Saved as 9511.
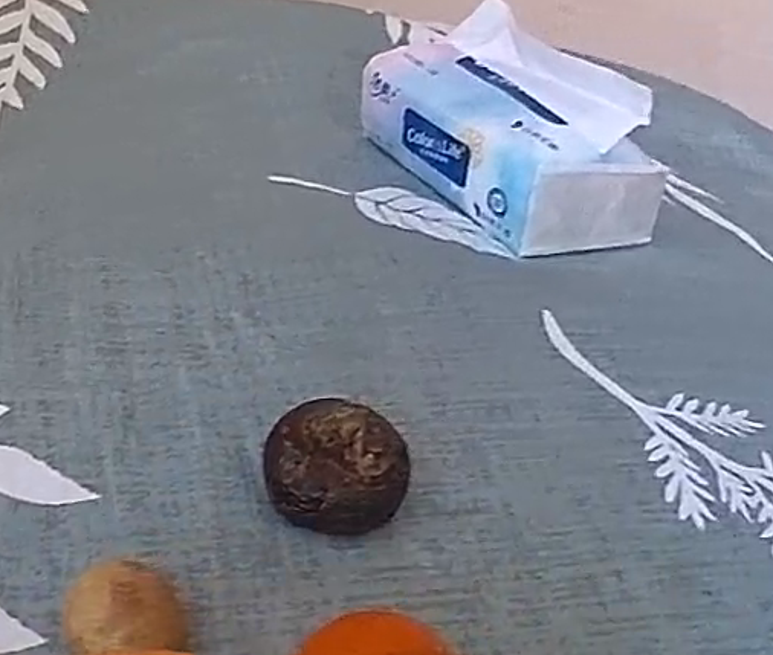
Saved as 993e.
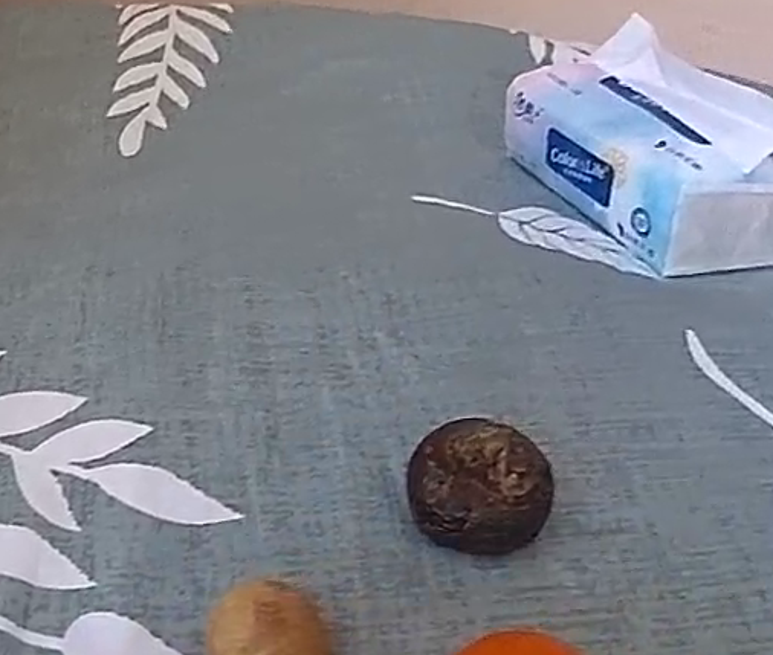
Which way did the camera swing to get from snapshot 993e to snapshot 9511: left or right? Right.
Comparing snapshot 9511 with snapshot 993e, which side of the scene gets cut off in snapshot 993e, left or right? Right.
